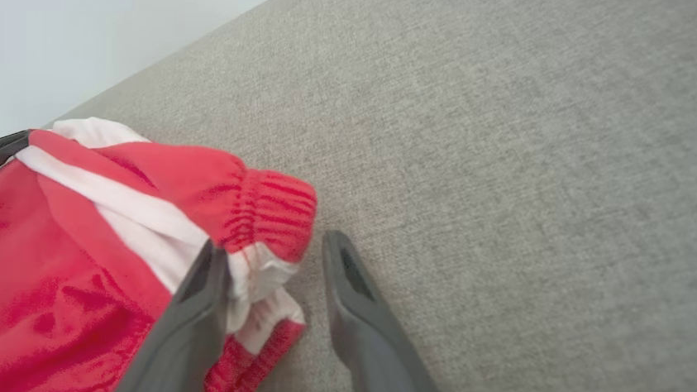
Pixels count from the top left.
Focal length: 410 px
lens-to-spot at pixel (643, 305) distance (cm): 9.2
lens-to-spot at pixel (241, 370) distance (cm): 10.5
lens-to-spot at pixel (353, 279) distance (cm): 9.5
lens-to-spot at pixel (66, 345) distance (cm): 12.0
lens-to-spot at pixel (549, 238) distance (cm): 10.6
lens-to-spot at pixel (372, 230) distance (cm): 12.3
